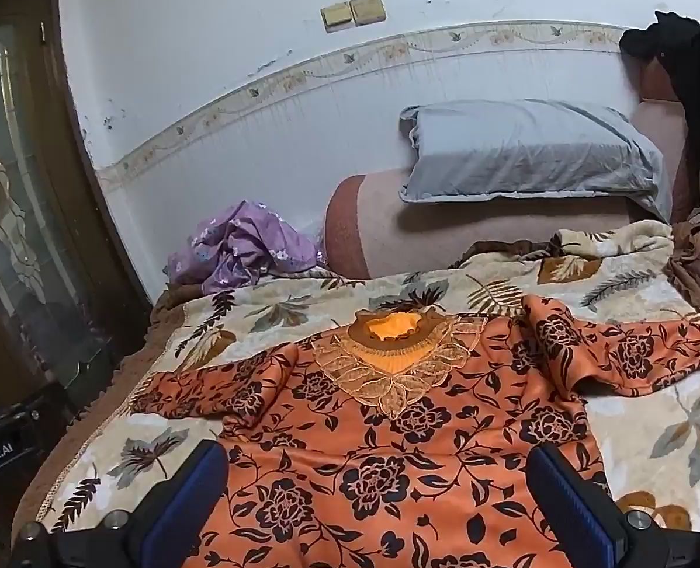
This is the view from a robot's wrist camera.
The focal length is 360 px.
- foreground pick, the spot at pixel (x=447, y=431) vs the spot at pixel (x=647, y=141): the spot at pixel (x=447, y=431)
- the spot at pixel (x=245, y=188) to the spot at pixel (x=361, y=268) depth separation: 30 centimetres
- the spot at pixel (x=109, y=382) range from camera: 103 centimetres
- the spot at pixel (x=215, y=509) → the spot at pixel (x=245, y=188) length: 97 centimetres
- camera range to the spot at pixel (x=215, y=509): 33 centimetres
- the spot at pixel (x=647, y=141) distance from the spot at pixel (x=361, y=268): 73 centimetres
